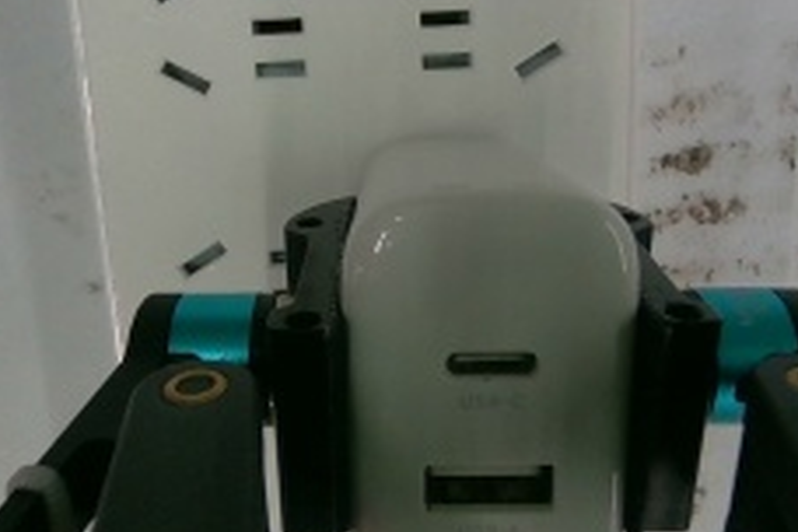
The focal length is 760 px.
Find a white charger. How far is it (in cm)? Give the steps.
Location: (491, 411)
Opposite edges: (351, 386), (628, 386)
Apparent size = 628 - 351 = 277 px
Physical size ~ 2.9 cm
Distance from the camera = focal length * physical size / apparent size = 760 * 2.9 / 277 = 8.0 cm
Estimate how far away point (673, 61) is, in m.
0.146
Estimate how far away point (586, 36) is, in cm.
11.7
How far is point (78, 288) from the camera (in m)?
0.149
